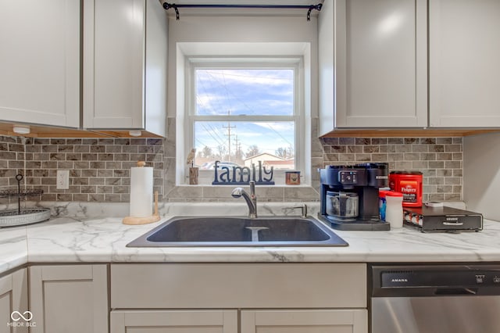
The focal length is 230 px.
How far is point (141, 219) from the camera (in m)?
1.276
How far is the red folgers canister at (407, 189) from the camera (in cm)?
134.5
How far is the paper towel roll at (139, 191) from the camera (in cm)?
129.8
